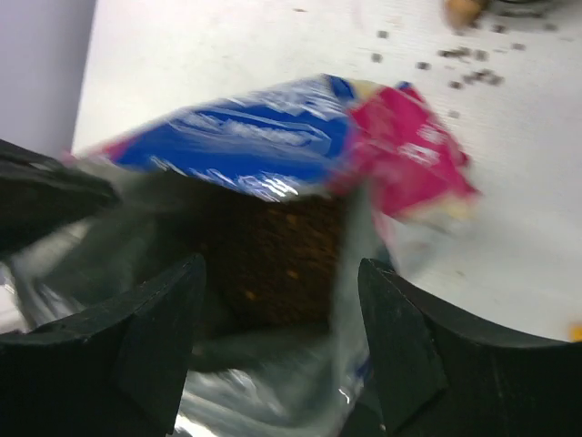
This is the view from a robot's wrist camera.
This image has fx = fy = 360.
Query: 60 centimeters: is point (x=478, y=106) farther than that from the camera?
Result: nope
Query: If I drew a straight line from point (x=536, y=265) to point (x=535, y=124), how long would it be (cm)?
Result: 14.2
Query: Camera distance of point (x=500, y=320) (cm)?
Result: 38.0
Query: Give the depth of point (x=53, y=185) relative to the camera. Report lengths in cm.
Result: 16.6
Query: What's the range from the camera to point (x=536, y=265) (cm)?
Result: 36.2
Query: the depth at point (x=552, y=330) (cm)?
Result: 36.0
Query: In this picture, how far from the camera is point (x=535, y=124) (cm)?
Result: 35.4
